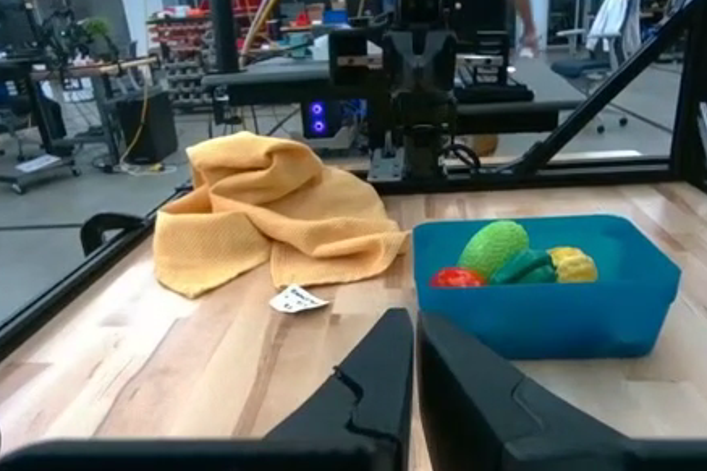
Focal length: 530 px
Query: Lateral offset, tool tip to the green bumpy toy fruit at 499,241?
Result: Right: 0.104 metres
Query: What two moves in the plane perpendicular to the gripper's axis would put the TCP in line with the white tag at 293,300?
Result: Left: 0.082 metres, then down: 0.175 metres
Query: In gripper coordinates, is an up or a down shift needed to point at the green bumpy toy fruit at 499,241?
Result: Down
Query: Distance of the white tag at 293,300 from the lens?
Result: Approx. 0.515 metres
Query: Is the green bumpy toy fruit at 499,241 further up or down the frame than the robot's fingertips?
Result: Up
